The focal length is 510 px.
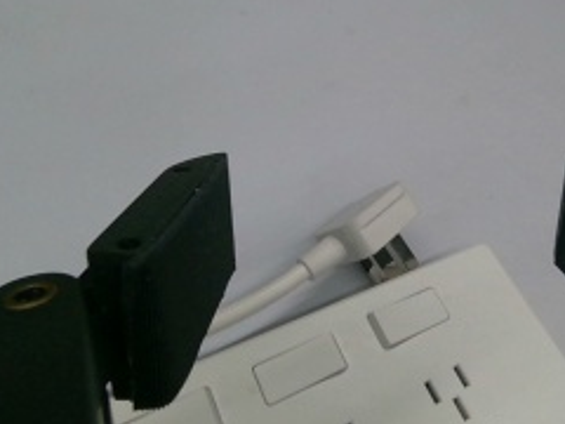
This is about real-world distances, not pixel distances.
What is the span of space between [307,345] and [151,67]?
0.173 m

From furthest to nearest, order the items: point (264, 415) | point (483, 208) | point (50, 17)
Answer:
point (50, 17)
point (483, 208)
point (264, 415)

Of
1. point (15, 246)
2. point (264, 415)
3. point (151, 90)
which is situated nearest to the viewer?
point (264, 415)

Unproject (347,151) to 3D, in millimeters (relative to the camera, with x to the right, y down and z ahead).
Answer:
(33, -30, 256)

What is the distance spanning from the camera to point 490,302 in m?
0.191

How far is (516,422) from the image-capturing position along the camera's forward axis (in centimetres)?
16.9

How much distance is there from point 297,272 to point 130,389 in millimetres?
121

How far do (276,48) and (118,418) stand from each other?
20.4 cm

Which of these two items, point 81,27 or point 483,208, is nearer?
point 483,208

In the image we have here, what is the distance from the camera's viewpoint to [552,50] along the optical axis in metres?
0.312

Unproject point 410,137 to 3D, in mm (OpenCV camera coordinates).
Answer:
(68, -39, 264)

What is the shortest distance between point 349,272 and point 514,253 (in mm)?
81

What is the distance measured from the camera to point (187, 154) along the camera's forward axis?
0.249 metres

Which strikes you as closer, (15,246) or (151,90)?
(15,246)

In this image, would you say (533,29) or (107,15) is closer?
(107,15)

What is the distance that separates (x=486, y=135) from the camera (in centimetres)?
26.9

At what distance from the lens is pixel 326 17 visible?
30.9 cm

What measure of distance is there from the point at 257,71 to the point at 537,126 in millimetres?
163

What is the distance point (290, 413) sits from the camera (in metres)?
0.168

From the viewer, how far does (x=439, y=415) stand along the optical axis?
0.169m

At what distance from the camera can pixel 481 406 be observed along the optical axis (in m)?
0.171

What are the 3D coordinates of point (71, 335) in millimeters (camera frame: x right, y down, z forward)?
(-26, 15, 69)

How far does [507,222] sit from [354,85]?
0.365 ft
